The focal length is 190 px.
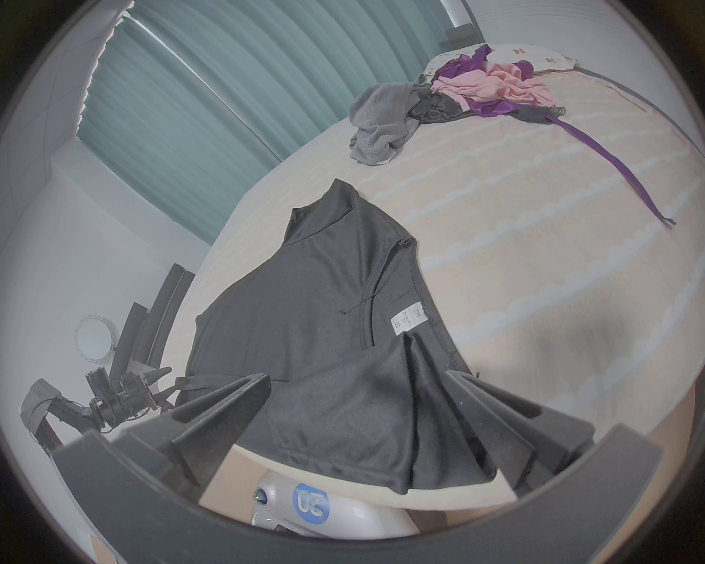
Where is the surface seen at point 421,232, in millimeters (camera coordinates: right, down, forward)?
(78, -56, 204)

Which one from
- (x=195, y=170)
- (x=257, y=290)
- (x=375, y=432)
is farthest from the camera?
(x=195, y=170)

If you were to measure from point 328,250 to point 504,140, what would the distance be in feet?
1.064

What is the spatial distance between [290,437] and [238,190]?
214.5cm

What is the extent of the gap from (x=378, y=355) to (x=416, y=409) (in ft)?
0.178

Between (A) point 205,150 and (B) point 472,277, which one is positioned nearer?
(B) point 472,277

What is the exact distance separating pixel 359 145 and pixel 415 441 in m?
0.440

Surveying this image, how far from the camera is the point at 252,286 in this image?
0.354 meters

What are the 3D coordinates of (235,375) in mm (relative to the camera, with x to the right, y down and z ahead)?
(-185, 148, 256)

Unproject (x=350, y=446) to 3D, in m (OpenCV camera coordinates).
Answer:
(-0.001, 0.134, 0.125)

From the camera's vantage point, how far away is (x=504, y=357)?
0.355ft

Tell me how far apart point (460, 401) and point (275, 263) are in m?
0.343

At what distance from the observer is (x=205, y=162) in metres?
1.335

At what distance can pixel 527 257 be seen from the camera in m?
0.127

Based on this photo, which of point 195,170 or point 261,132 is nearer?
point 261,132

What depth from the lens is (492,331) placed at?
122 millimetres

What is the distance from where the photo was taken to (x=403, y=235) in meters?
0.208

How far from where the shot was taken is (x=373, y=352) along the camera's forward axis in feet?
0.529

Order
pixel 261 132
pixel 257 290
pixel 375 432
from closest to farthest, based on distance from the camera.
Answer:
1. pixel 375 432
2. pixel 257 290
3. pixel 261 132

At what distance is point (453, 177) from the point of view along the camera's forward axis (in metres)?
0.218

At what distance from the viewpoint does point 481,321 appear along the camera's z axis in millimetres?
130

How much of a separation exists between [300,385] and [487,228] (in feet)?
0.827

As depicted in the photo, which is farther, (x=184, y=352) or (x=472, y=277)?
(x=184, y=352)
